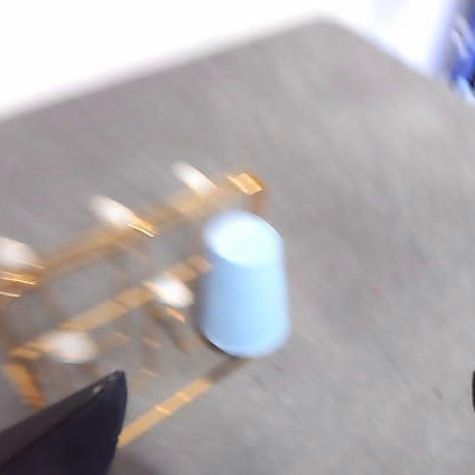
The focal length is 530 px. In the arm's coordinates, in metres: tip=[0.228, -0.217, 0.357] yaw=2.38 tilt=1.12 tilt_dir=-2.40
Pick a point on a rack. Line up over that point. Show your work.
Rack: pixel (179, 398)
Where the gripper would land: below the picture
Error right in the picture ~ -0.071 m
Error up in the picture ~ 0.186 m
Picture right, in the arm's axes = (cos(yaw), sin(yaw)) = (cos(2.38), sin(2.38)) = (-0.724, 0.690)
Picture up, in the arm's axes = (-sin(yaw), cos(yaw)) = (-0.690, -0.724)
Move = error right * picture right + error up * picture up = -0.071 * (-0.724, 0.690) + 0.186 * (-0.690, -0.724) = (-0.077, -0.184) m
Goal = tip + move = (0.228, -0.217) + (-0.077, -0.184) = (0.151, -0.401) m
Length of the move = sqrt((-0.077)**2 + (-0.184)**2) = 0.199 m
Lined up already (within 0.02 m)? 0.199 >= 0.02, so no
